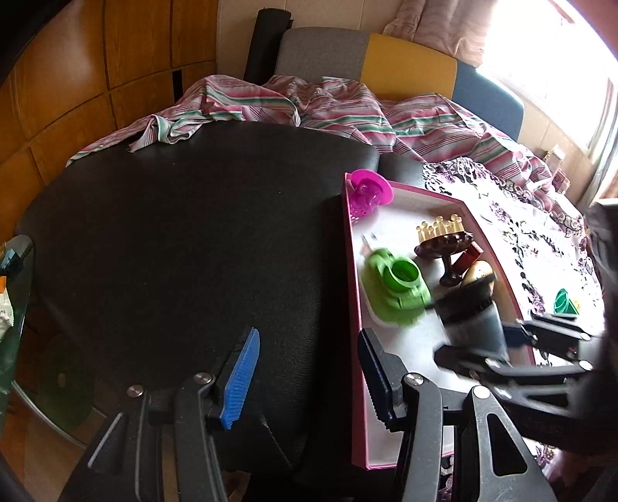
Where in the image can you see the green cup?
(566,303)

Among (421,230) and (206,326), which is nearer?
(206,326)

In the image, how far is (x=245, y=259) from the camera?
0.223m

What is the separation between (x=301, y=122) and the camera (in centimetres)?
58.1

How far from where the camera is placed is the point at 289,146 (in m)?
0.392

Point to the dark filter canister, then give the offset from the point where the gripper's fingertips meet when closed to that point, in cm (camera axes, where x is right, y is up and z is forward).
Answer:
(473, 313), offset (10.5, 0.8, -1.0)

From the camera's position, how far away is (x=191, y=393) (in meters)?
0.064

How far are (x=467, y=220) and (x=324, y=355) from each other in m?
0.271

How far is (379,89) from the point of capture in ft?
2.288

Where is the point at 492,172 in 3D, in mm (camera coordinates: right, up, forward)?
(514, 272, 467)

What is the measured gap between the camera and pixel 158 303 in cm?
18.4

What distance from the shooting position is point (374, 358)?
92 millimetres

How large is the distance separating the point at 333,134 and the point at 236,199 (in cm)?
36.0

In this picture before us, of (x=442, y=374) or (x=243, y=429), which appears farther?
(x=442, y=374)

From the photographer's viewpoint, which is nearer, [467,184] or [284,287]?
[284,287]

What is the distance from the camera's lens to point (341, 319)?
0.194 m

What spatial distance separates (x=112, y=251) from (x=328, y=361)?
0.267m

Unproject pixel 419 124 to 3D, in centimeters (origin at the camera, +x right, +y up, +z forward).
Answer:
(34.0, 44.3, 56.1)

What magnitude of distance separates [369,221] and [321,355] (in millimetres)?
165
